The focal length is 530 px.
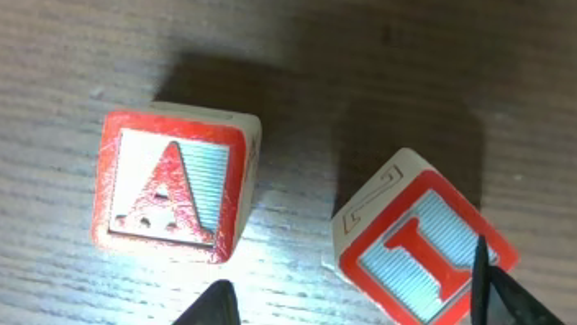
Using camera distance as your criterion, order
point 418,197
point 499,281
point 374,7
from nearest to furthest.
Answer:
point 499,281 → point 418,197 → point 374,7

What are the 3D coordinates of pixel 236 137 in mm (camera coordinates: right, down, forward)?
(-10, -5, 113)

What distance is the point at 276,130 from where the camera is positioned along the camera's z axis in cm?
14.2

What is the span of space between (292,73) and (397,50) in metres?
0.028

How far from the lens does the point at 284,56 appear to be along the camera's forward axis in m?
0.139

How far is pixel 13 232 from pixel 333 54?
0.097 meters

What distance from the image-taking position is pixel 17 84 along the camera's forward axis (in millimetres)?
144

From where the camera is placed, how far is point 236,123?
0.118 m

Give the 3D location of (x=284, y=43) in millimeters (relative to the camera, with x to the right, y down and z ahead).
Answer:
(-1, -31, 139)

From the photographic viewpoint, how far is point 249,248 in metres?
0.148

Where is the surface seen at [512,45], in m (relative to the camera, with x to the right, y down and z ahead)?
(0.060, -0.031, 0.135)

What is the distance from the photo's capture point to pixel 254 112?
0.142 meters

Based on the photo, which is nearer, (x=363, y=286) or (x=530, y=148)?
(x=363, y=286)

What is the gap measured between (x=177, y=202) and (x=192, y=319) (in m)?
0.039

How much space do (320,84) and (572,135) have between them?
71 mm

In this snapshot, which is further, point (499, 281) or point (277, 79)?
point (277, 79)

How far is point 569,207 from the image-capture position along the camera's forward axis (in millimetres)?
142

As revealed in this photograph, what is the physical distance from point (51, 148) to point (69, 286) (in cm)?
3.8

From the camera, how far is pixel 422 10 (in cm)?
13.5

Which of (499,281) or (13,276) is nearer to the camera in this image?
(499,281)

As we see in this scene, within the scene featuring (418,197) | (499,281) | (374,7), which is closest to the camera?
(499,281)

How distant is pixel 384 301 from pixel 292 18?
0.241 ft

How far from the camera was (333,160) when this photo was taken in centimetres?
14.3
